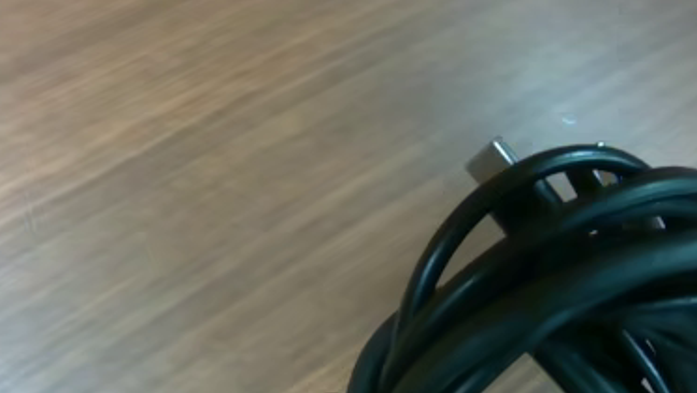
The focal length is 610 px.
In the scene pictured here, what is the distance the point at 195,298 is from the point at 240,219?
1.57 inches

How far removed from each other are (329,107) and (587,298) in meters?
0.23

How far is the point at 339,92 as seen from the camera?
0.30m

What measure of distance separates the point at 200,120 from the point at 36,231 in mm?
83

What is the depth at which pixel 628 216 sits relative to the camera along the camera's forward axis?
3.49 inches

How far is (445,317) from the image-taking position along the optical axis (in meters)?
0.09

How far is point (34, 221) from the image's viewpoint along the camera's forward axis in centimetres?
25.9

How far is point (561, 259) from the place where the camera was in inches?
3.45

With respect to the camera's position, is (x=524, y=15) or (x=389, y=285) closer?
(x=389, y=285)

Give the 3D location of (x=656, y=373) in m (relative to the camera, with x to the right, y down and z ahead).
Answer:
(0.051, 0.029, 0.097)

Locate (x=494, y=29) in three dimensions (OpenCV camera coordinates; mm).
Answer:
(79, -90, 324)

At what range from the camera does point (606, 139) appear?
33.2 cm

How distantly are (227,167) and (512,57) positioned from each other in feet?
0.53

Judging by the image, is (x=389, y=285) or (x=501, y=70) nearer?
(x=389, y=285)

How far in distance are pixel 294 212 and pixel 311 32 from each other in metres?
0.09

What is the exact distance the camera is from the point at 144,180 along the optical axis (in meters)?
0.27

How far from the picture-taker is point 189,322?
0.27 m

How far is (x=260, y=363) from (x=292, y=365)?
0.047ft

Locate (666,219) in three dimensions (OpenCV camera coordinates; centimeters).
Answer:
(5.0, 0.4, 9.2)

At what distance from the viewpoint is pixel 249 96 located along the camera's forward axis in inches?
11.33

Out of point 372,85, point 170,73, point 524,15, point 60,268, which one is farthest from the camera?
point 524,15

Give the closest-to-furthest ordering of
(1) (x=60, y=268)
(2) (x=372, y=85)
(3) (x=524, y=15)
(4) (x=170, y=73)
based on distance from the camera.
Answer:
(1) (x=60, y=268) < (4) (x=170, y=73) < (2) (x=372, y=85) < (3) (x=524, y=15)
